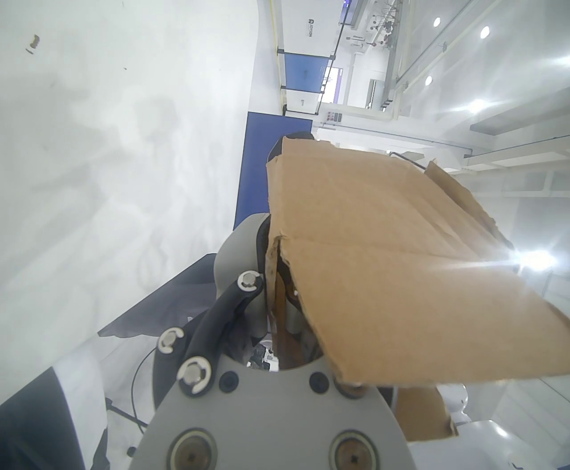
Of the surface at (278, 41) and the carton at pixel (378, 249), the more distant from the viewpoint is the surface at (278, 41).
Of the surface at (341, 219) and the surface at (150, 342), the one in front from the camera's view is the surface at (341, 219).
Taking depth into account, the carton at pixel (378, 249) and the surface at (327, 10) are 452.7 cm apart.
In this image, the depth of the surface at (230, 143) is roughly 48.9 cm.
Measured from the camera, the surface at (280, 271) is 9.3 cm away.
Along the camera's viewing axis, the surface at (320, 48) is 369.4 cm out.
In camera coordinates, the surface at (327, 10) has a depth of 299.4 cm.
